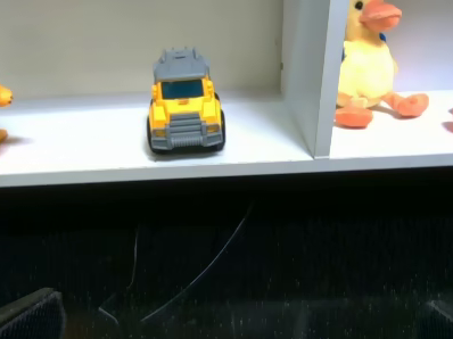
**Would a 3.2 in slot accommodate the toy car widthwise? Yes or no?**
yes

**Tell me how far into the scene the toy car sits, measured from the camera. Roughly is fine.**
11 in

